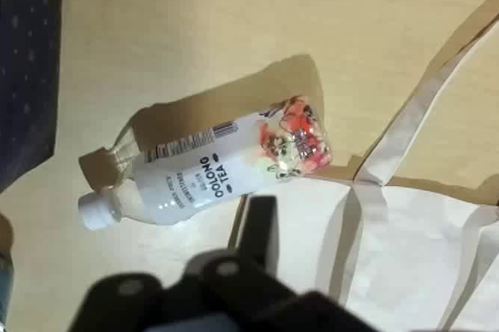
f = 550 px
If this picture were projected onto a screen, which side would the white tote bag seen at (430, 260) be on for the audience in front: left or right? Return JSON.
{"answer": "right"}
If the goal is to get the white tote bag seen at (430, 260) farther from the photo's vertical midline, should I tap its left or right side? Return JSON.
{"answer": "left"}
